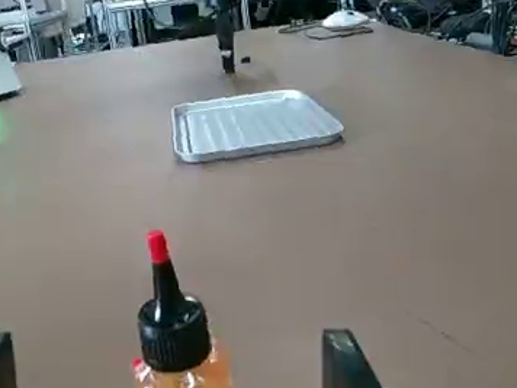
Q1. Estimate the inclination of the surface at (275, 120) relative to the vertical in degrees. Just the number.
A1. 90

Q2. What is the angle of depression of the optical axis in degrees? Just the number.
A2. 23

